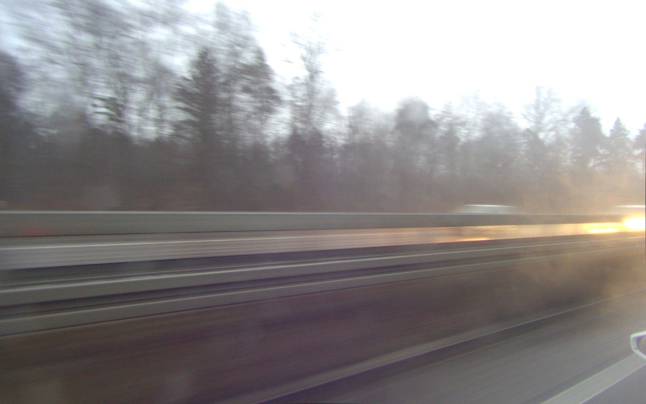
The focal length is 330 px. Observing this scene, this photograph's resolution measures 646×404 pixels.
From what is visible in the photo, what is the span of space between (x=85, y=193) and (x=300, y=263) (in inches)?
81.5

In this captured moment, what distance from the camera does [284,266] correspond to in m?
3.56

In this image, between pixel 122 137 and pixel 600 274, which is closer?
pixel 600 274

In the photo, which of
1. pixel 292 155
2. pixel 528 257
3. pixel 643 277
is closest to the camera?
pixel 528 257

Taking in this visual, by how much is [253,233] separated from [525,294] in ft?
12.0

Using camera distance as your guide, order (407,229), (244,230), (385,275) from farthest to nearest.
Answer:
(407,229) → (385,275) → (244,230)

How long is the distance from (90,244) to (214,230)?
1.00m

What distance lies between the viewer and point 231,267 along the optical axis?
360 centimetres

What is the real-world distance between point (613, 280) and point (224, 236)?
6522mm

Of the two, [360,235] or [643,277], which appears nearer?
[360,235]

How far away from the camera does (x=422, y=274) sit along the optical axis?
168 inches

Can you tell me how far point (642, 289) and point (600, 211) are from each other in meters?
2.09

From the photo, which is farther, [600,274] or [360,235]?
[600,274]

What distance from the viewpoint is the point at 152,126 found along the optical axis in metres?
33.9

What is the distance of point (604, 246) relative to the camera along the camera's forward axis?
7361 mm

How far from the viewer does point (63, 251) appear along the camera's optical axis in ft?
8.69

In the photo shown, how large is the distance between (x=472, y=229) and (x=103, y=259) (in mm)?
5222

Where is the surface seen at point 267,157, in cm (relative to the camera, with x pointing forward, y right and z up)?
(3262, -573, 449)

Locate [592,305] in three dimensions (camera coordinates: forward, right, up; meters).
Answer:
(5.07, 4.09, -1.49)

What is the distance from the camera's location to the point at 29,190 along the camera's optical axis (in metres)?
2.51

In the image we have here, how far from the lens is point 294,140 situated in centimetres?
3959

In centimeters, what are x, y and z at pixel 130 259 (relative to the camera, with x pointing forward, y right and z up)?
(314, -185, -50)

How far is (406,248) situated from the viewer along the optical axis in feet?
16.9
